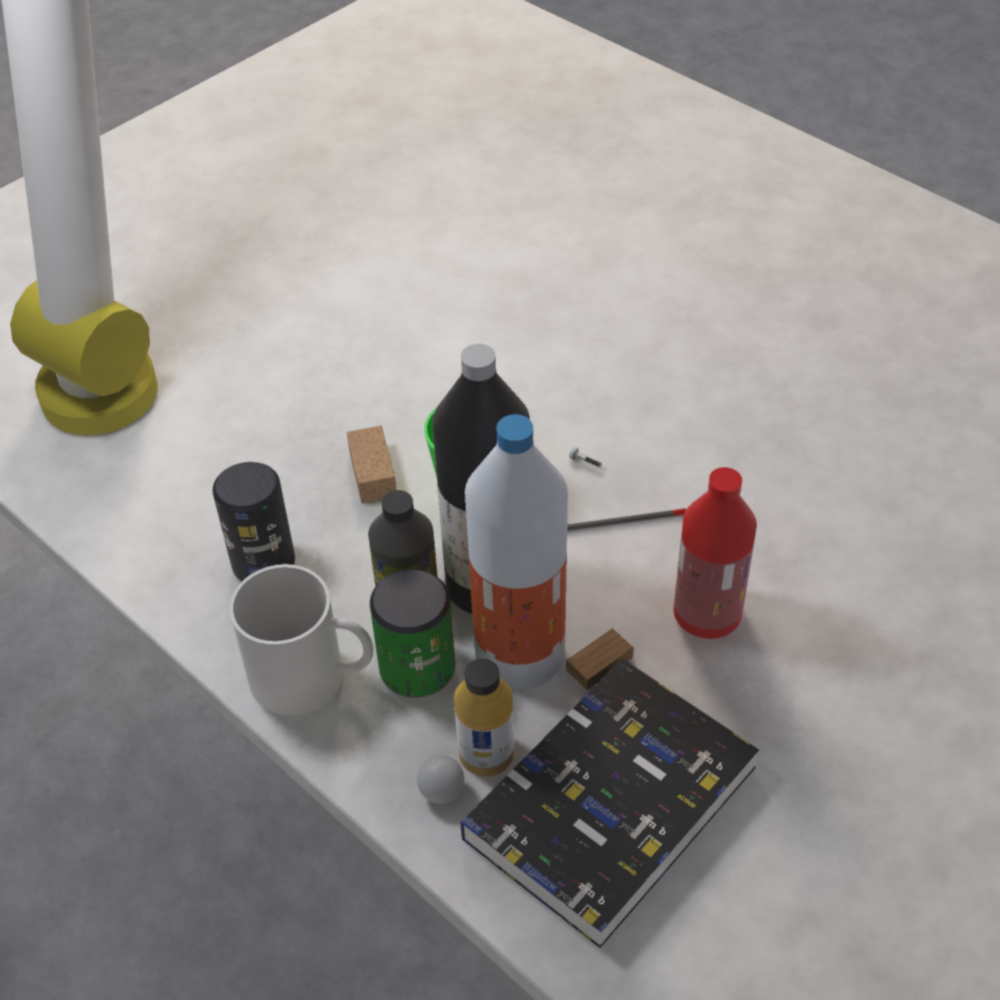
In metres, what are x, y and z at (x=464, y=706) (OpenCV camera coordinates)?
(-0.031, 0.179, 1.261)

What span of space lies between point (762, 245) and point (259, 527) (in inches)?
30.71

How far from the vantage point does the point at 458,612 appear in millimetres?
1452

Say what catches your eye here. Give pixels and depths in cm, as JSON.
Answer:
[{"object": "can", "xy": [413, 632], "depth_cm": 130.4}, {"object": "ball", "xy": [440, 779], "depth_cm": 128.0}]

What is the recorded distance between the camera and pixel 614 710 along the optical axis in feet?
4.376

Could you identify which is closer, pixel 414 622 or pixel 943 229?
pixel 414 622

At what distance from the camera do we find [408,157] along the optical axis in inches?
77.46

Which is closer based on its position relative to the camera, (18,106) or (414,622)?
(414,622)

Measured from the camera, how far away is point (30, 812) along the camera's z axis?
2362 millimetres

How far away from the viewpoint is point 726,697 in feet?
4.518

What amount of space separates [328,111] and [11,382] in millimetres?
633

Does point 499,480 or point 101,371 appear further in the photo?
point 101,371

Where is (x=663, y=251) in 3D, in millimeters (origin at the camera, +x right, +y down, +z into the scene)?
(205, -311, 1822)

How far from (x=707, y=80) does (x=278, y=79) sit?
190.2cm

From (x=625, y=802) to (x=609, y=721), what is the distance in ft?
0.276

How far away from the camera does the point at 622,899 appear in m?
1.210

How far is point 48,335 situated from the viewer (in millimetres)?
1556

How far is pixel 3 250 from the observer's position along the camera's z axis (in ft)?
6.081
